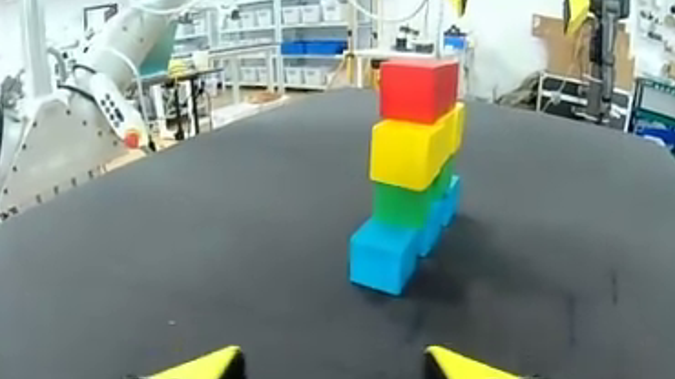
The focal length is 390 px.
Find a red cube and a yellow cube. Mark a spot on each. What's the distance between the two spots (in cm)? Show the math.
Red cube: at (418, 86), depth ≈ 18.5 cm
Yellow cube: at (405, 155), depth ≈ 18.8 cm
Difference in the image plane ≈ 3.6 cm
Depth difference = 18.8 - 18.5 = 0.3 cm
Straight-line distance = sqrt(difference in the image plane^2 + depth difference^2) = sqrt(3.6^2 + 0.3^2) = 3.6 cm
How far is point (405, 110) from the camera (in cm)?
19.2
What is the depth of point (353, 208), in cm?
30.4
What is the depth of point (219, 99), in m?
4.436
